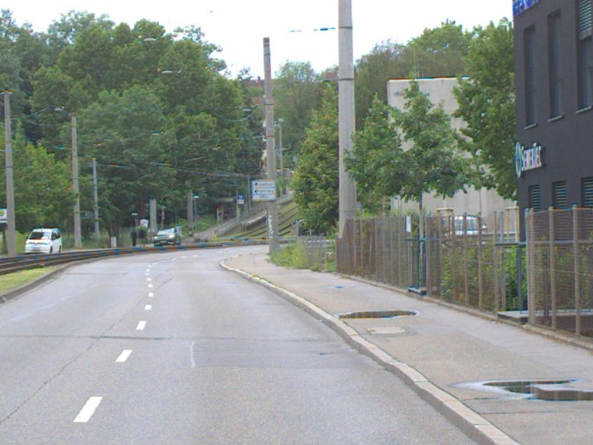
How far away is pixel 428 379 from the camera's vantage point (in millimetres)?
24958

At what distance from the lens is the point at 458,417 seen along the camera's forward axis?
67.6ft

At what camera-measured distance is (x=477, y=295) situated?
1689 inches

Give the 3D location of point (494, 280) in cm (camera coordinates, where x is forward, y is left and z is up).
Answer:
(4320, -346, -101)

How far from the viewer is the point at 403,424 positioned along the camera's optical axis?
19724mm

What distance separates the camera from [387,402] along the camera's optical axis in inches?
862

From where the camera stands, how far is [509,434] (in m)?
17.9

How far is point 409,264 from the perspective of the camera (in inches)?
2212

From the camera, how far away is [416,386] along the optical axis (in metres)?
24.4

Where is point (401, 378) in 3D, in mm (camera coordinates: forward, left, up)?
(25528, -1088, -1603)

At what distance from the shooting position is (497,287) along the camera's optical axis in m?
43.0

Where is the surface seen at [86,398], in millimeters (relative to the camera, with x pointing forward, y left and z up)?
(22346, 1907, -1589)
